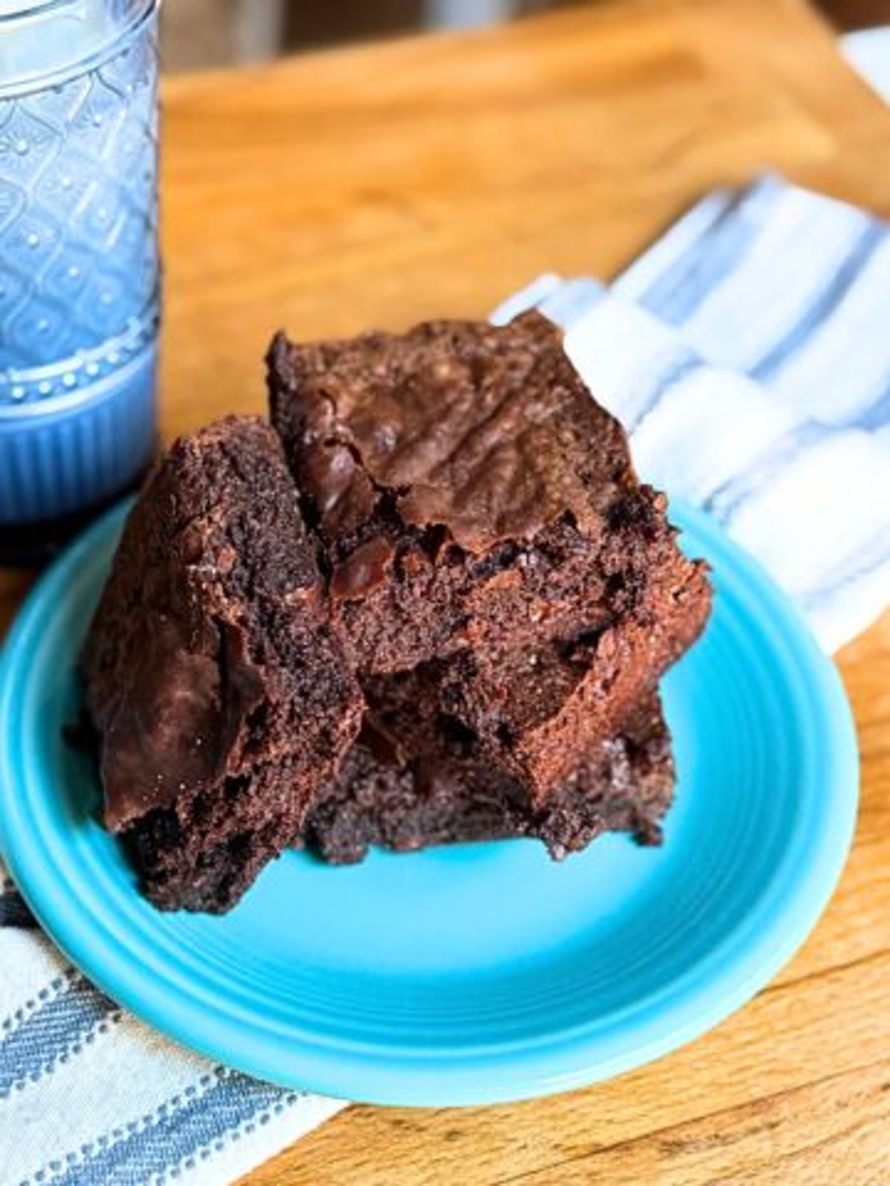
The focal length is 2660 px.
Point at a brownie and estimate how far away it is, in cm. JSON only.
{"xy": [216, 670], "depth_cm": 51.0}
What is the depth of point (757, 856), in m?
0.541
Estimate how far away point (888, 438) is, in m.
0.653
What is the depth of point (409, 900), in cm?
54.2
